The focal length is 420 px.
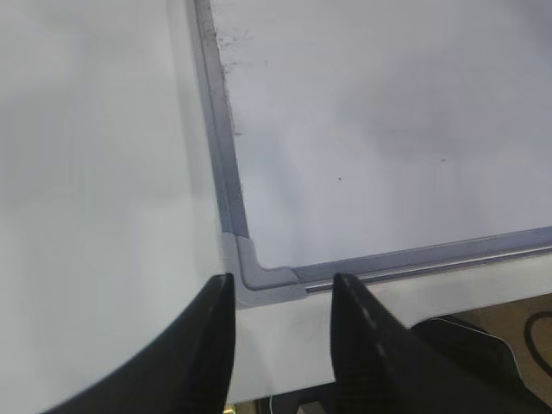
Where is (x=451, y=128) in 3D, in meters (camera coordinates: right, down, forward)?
(0.128, -0.047, 0.311)

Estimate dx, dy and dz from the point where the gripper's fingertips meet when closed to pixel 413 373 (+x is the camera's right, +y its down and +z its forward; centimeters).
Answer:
(2.1, -0.1, -4.9)

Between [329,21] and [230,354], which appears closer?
[230,354]

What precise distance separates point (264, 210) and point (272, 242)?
0.89 inches

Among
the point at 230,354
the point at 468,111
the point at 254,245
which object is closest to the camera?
the point at 230,354

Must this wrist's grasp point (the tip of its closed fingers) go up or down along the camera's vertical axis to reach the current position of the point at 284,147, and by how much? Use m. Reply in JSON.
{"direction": "up", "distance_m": 0.064}

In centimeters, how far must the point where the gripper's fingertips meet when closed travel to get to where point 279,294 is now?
14.8

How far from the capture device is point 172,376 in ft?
0.231

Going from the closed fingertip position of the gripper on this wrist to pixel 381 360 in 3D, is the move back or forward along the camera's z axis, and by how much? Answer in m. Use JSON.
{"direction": "back", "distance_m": 0.044}

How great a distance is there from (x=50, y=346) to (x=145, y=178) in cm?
11.7

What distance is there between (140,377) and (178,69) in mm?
274

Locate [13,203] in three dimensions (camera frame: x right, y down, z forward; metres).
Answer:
(-0.170, 0.007, 0.277)

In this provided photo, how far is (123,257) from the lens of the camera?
10.79 inches

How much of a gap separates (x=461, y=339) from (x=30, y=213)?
29.3 centimetres

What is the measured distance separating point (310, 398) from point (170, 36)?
0.885 ft

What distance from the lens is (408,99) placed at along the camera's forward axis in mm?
314

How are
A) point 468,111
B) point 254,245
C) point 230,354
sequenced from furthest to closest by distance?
point 468,111 → point 254,245 → point 230,354

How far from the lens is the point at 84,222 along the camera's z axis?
27.8 centimetres

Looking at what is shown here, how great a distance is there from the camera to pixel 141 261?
0.274 meters

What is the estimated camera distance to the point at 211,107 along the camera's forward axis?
0.985 feet

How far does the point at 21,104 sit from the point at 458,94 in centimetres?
31.2

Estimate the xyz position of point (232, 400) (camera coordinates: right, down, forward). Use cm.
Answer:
(-2.7, 12.7, 26.2)

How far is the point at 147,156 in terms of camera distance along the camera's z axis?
293 mm

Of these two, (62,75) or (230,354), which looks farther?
(62,75)

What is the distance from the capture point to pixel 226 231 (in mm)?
276

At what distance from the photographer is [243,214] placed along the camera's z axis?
28.1cm

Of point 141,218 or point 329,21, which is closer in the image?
point 141,218
